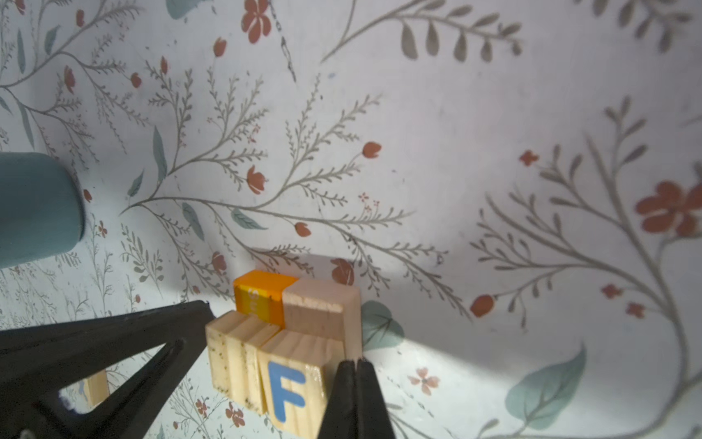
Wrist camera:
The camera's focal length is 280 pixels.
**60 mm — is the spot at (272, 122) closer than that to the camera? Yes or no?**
No

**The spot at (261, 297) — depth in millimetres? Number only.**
118

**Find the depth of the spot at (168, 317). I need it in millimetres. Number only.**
122

